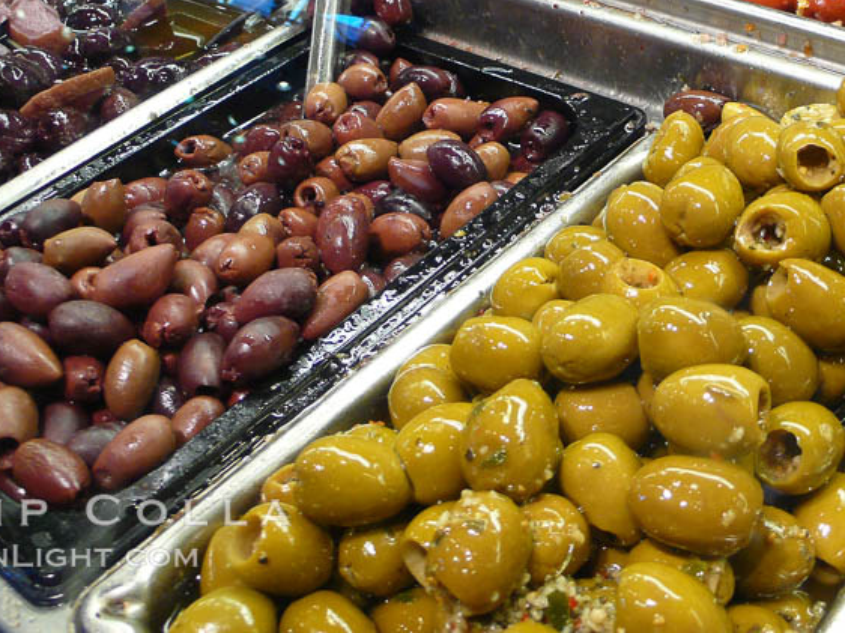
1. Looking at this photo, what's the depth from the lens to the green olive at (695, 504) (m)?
0.249 m.
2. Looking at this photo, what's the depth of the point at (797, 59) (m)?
0.421 m.
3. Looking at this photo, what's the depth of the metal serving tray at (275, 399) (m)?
0.327 m.
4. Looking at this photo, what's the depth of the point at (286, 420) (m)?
0.320 m.
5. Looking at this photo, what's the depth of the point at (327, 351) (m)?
0.342 m.
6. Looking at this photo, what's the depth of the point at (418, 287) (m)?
0.357 m.
